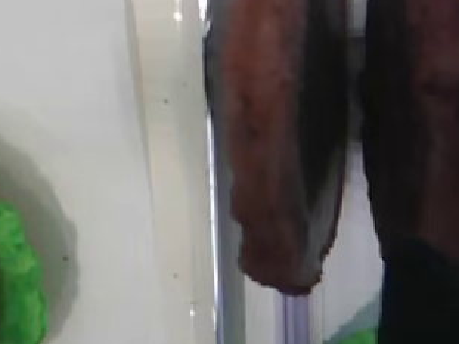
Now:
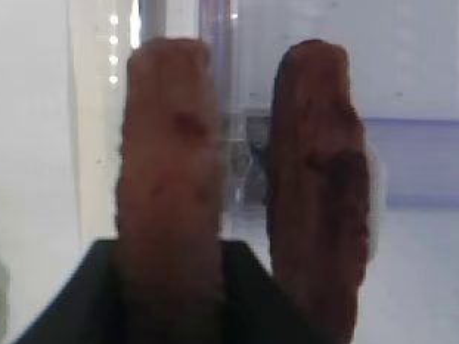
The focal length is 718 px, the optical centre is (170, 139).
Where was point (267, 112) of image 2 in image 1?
[360, 32]
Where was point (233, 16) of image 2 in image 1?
out of view
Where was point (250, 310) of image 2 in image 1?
on the gripper
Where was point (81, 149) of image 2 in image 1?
[145, 90]
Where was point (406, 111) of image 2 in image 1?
out of view
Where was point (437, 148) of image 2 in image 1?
out of view
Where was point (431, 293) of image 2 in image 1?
out of view
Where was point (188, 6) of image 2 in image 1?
out of view
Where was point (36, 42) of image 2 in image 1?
out of view
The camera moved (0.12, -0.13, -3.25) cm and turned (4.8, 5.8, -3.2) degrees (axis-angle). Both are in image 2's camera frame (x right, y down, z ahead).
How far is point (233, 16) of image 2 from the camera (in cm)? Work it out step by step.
In image 1: out of view, so can't triangulate
Estimated depth ≈ 25.6 cm
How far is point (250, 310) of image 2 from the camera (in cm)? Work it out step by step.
In image 1: it moves with the camera, so can't triangulate
Estimated depth ≈ 9.3 cm
